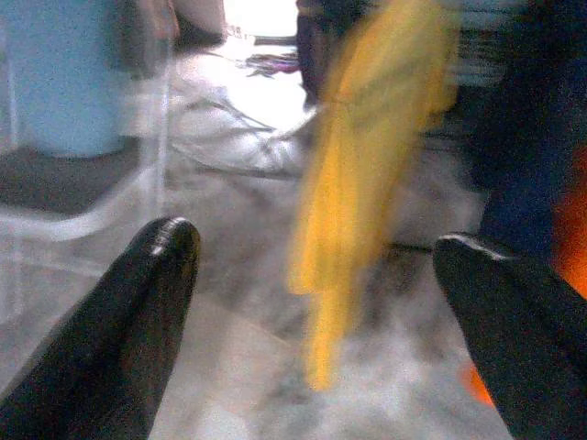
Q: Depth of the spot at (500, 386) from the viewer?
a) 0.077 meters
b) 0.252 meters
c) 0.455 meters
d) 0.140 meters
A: a
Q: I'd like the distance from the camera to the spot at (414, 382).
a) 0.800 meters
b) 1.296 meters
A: a
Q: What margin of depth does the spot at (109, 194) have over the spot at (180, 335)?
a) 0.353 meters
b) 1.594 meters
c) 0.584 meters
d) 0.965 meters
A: c
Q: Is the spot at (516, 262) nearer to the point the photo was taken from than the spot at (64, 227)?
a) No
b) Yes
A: b
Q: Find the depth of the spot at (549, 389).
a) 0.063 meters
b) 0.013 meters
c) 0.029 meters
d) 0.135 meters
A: a
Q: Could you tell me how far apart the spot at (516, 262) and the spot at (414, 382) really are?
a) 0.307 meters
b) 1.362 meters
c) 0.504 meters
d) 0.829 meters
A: d
